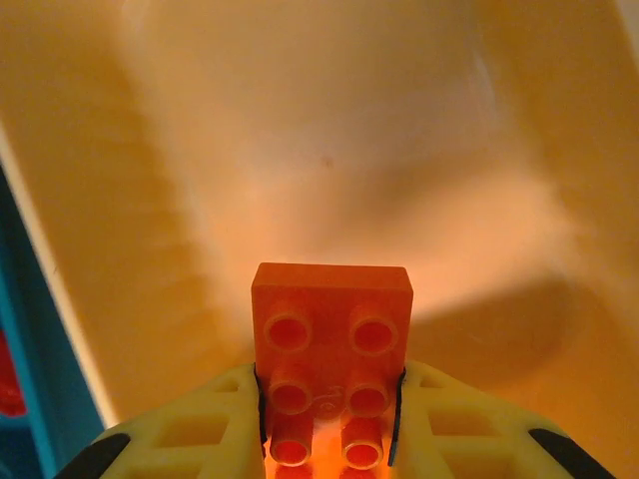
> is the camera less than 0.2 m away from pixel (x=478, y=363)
yes
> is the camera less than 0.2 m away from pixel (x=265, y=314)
yes
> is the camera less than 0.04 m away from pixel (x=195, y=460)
no
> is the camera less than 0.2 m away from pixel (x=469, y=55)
yes
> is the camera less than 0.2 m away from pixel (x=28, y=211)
yes
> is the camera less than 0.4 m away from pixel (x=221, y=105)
yes
